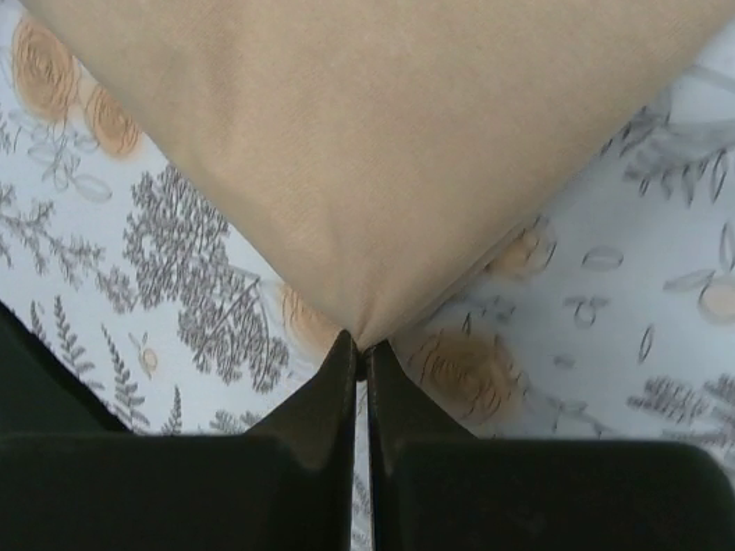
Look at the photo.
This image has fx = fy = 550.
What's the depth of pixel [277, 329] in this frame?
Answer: Estimated at 6.9 inches.
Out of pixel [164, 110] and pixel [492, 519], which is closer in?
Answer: Pixel [492, 519] is nearer.
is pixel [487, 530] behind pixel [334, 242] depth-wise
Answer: no
